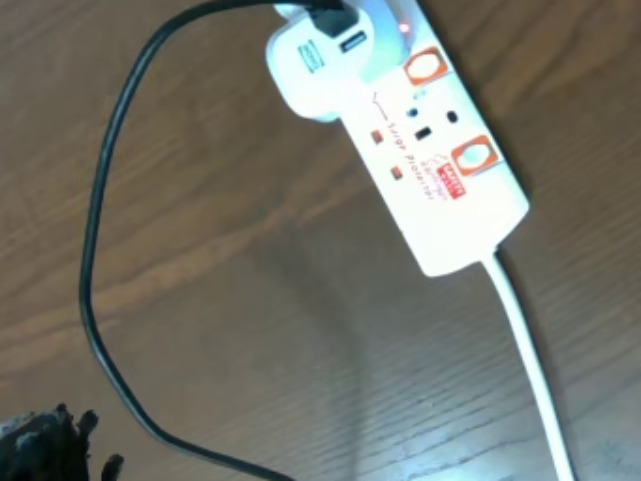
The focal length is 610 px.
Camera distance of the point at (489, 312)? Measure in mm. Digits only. 332
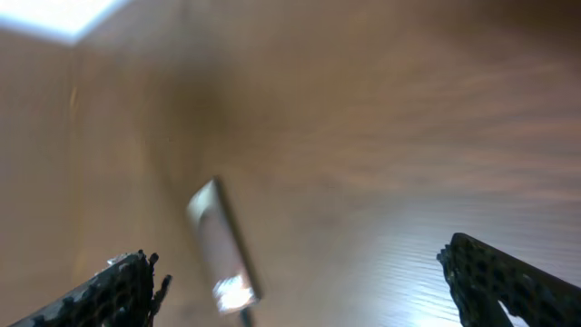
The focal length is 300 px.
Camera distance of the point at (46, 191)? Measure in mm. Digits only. 731
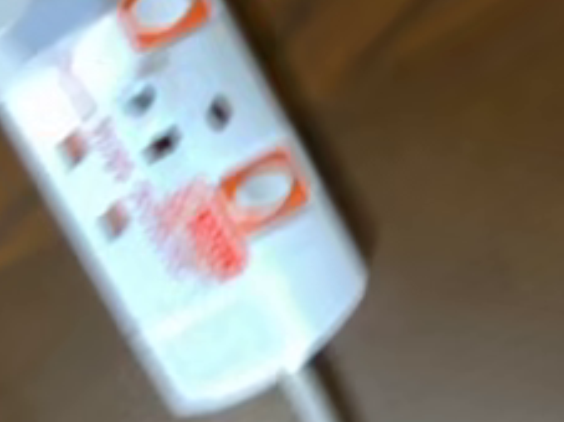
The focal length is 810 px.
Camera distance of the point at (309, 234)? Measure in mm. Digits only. 217
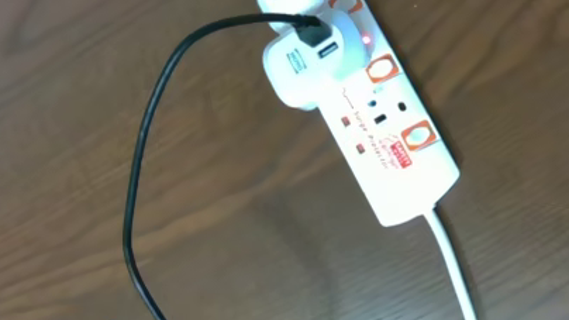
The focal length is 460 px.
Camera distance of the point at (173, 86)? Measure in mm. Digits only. 404
